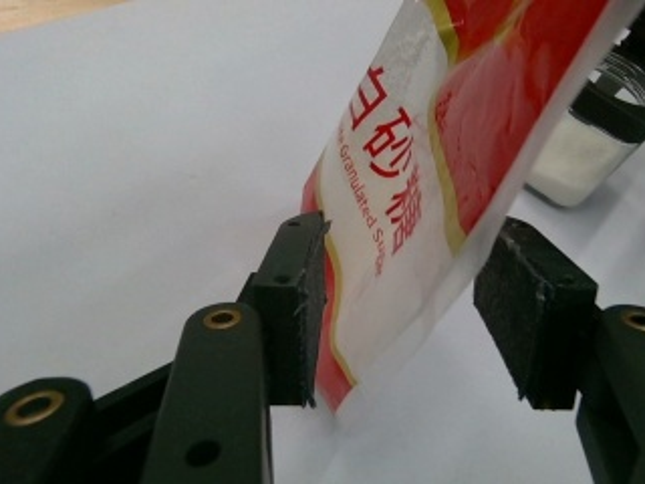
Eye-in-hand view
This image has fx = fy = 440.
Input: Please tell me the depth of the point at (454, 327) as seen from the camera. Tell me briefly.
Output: Depth: 0.230 m.
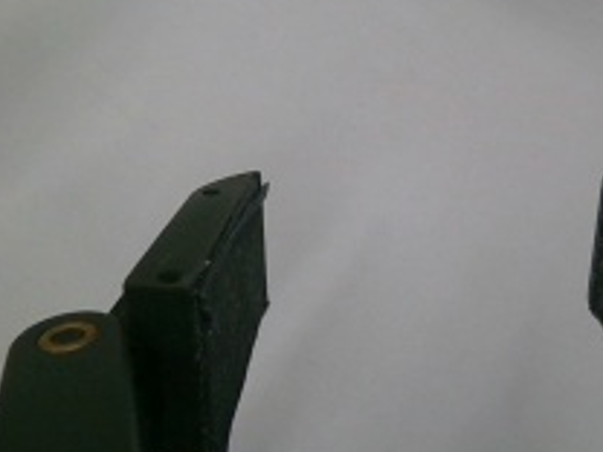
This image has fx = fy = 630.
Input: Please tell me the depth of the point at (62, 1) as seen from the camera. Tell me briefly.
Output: Depth: 0.202 m.
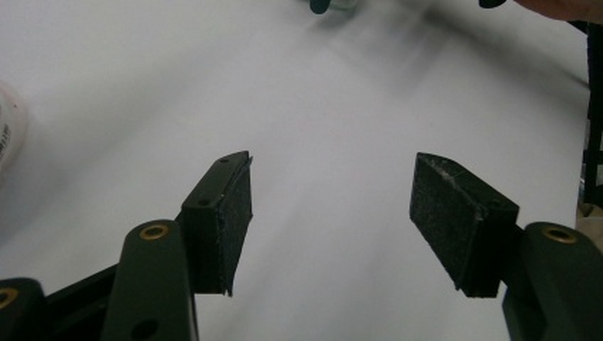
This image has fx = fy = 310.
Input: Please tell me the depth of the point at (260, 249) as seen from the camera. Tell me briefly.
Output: Depth: 0.178 m.
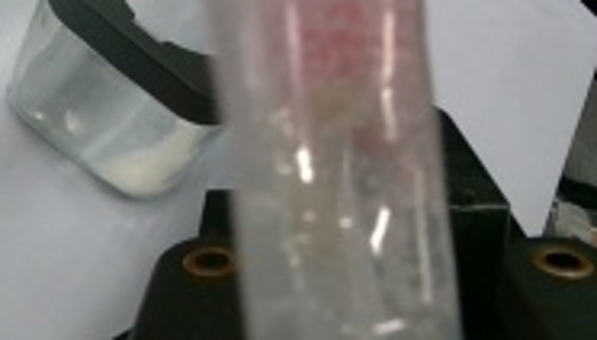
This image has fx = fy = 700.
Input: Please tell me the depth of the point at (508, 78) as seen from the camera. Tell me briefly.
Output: Depth: 0.414 m.
